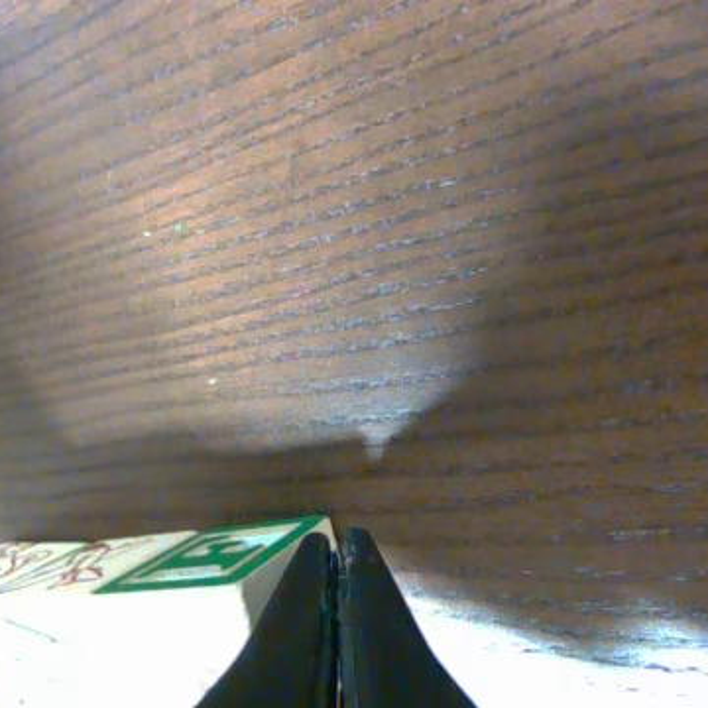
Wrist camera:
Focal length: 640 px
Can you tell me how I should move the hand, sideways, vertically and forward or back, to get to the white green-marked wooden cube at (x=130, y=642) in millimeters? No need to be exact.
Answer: 28 millimetres left; 6 millimetres down; 5 millimetres back
